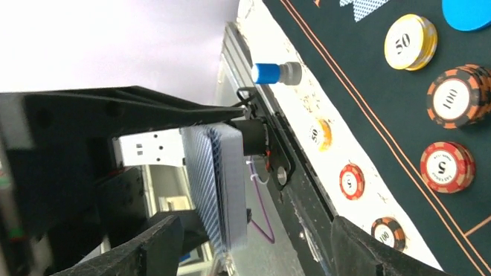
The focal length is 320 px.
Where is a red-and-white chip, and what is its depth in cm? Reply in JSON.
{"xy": [352, 176], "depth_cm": 36.5}
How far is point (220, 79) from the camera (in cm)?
77.9
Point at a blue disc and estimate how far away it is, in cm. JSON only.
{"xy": [470, 15], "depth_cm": 21.9}
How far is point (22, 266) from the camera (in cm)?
14.6
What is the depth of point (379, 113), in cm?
31.7
